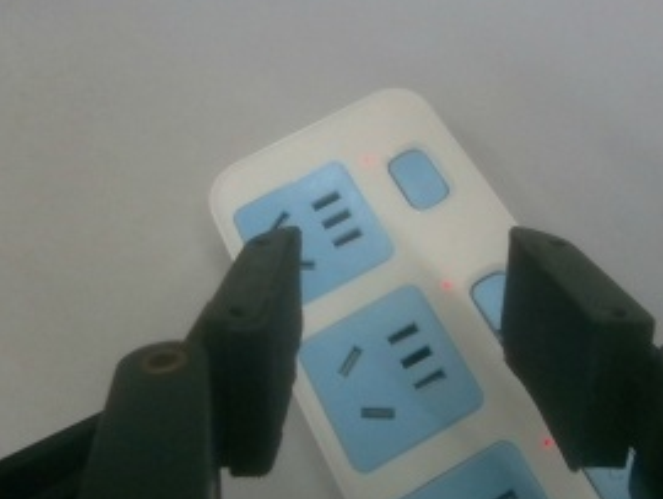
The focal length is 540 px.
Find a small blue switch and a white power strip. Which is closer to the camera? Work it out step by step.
Small blue switch: pixel (413, 173), depth ~ 14.8 cm
White power strip: pixel (435, 446), depth ~ 12.0 cm
Comparison: 12.0 < 14.8
Closer to the camera: white power strip
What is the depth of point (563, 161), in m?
0.177
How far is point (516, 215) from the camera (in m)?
0.172
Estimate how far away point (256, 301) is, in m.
0.075
